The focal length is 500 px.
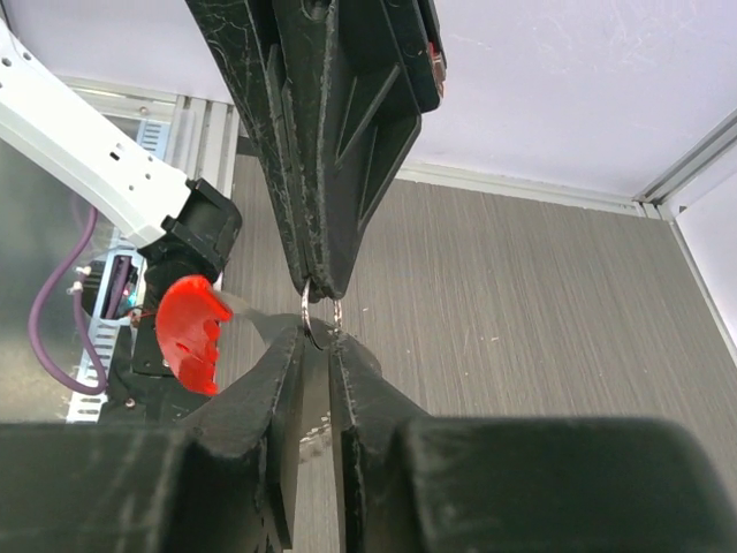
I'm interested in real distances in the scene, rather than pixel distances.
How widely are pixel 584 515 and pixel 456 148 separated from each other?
2.660 ft

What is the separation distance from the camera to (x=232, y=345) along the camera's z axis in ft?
1.703

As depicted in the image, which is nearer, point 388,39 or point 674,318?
point 388,39

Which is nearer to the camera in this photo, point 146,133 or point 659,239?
point 146,133

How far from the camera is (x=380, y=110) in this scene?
17.6cm

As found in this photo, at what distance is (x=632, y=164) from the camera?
0.862 metres

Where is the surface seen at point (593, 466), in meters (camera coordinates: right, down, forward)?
(0.015, 0.013, 0.034)

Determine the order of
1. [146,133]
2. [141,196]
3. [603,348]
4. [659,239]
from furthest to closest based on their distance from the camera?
[659,239] > [603,348] > [146,133] > [141,196]

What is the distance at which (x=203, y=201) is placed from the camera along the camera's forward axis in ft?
1.410

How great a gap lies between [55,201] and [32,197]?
0.025 m

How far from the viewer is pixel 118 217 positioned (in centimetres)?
39.4

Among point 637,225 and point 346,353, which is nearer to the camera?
point 346,353

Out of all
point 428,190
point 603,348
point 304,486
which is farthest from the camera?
point 428,190

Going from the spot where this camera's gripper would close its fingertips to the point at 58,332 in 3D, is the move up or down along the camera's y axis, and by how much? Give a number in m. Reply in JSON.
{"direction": "down", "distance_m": 0.035}

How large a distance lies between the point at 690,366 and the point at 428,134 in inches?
19.07

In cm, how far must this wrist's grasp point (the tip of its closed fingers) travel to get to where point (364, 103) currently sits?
7.7

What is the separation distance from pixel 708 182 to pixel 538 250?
1.113ft

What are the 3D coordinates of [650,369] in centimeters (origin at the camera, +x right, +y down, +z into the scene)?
(36.3, 12.1, 67.5)

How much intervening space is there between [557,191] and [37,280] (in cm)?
74.7

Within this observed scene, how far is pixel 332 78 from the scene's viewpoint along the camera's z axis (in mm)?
138

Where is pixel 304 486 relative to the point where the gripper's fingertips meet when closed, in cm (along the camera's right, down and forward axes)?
(-4.5, 18.0, 31.9)

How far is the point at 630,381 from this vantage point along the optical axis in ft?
2.148

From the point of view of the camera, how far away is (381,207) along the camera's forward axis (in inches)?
26.84

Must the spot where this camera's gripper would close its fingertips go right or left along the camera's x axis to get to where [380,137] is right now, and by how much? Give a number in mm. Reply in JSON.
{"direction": "right", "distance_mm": 20}

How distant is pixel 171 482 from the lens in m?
0.036

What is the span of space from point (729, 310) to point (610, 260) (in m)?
0.192

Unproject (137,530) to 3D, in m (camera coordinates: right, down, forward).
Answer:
(-0.015, 0.016, 0.030)
